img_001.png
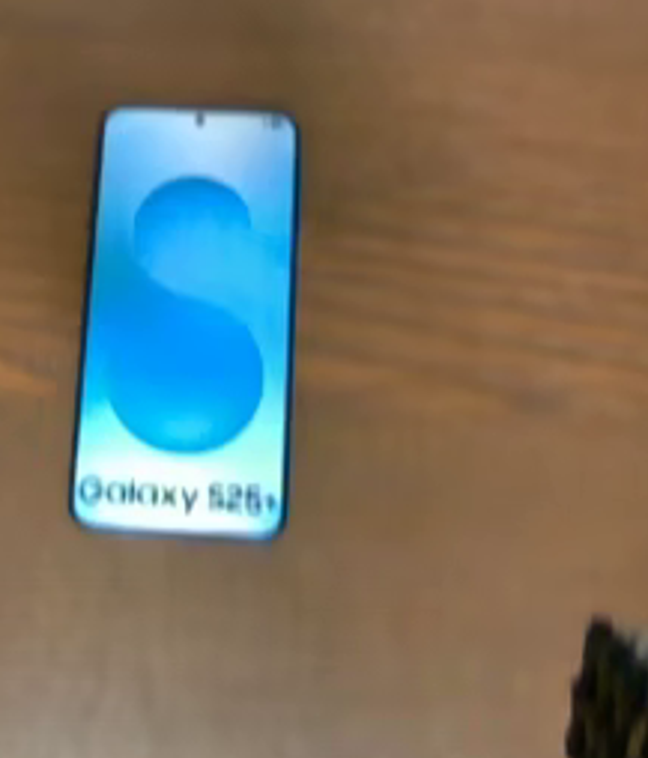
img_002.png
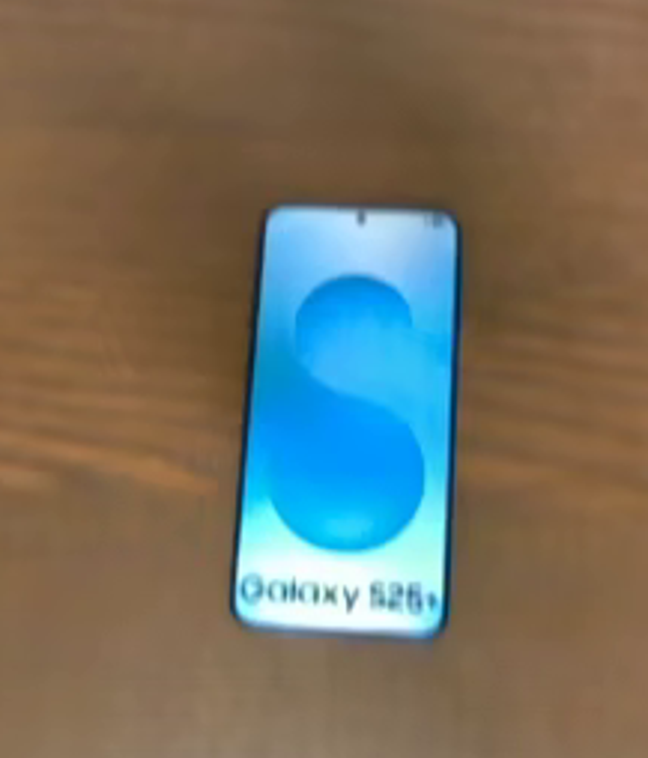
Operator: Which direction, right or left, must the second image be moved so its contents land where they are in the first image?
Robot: left
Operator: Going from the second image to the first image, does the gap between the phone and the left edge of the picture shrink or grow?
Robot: shrink
